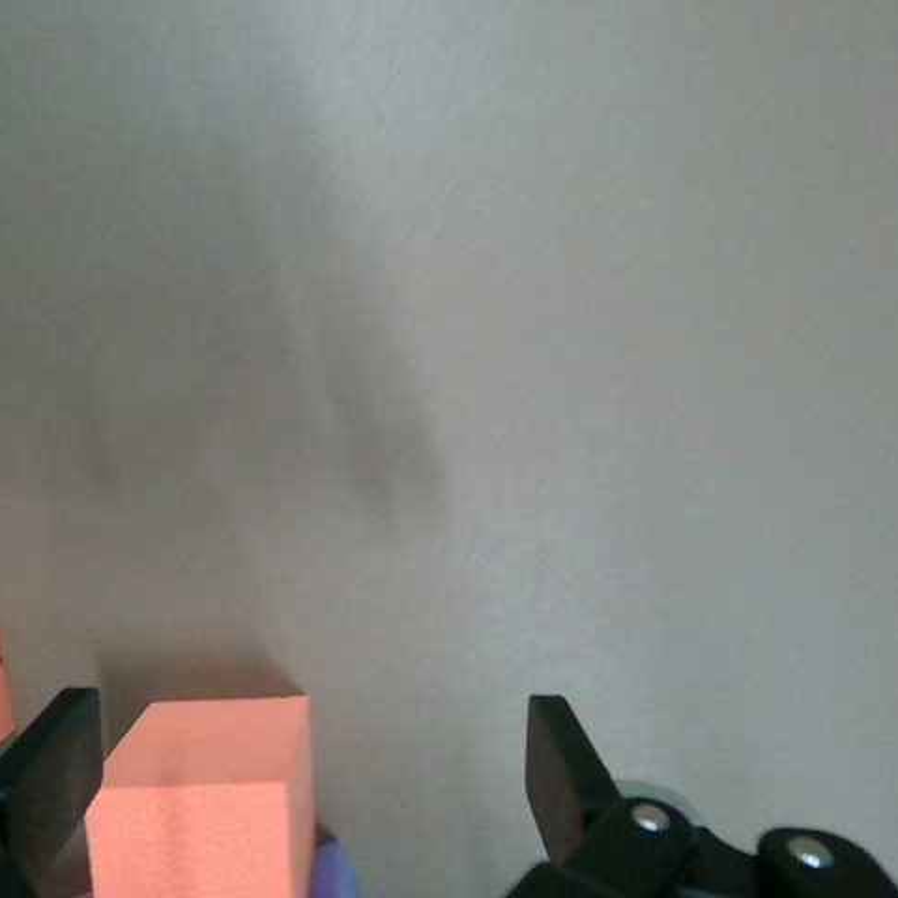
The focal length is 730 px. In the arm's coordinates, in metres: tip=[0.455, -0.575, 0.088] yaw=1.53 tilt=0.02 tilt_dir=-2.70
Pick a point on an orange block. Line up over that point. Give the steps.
Orange block: pixel (202, 805)
Spot straight below the gripper: (336, 611)
Gap right in the picture ≈ -0.033 m
Gap up in the picture ≈ -0.030 m
Picture right, in the arm's axes = (cos(yaw), sin(yaw)) = (cos(1.53), sin(1.53)) = (0.041, 0.999)
Picture up, in the arm's axes = (-sin(yaw), cos(yaw)) = (-0.999, 0.041)
Move = gap right × picture right + gap up × picture up = -0.033 × (0.041, 0.999) + (-0.030) × (-0.999, 0.041) = (0.029, -0.034) m
Target = tip + move = (0.455, -0.575) + (0.029, -0.034) = (0.484, -0.609) m
Length of the move = √(0.029² + (-0.034)²) = 0.045 m
Lined up already (within 0.02 m)? 0.045 ≥ 0.02, so no
